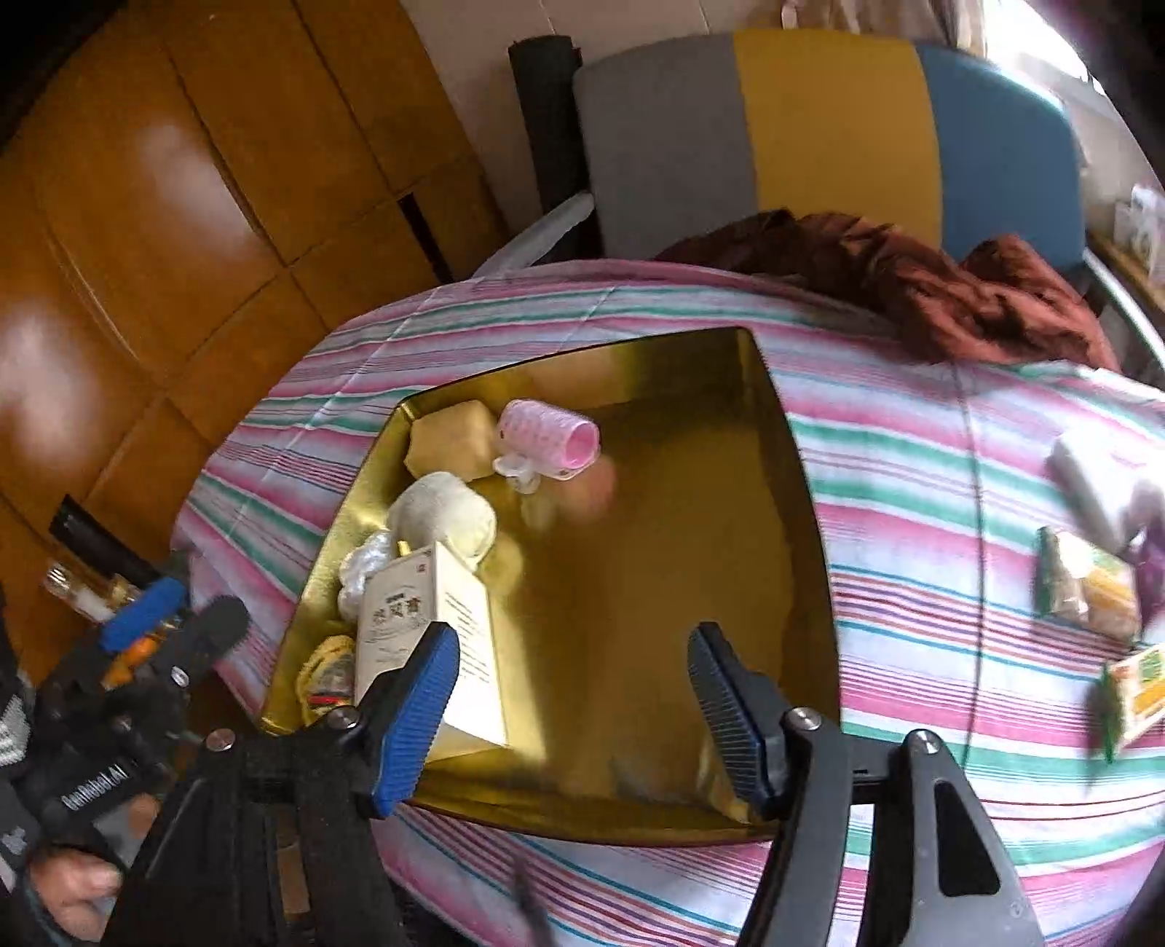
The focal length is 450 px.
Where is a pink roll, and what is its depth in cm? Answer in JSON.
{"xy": [550, 441], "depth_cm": 27.3}
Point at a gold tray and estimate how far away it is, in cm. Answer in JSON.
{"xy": [765, 510], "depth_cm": 22.9}
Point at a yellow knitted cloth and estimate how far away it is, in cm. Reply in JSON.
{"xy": [328, 667], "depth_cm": 19.4}
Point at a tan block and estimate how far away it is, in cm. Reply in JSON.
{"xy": [448, 441], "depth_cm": 30.4}
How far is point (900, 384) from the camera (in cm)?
24.9
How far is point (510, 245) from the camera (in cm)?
71.4
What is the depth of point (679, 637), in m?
0.204
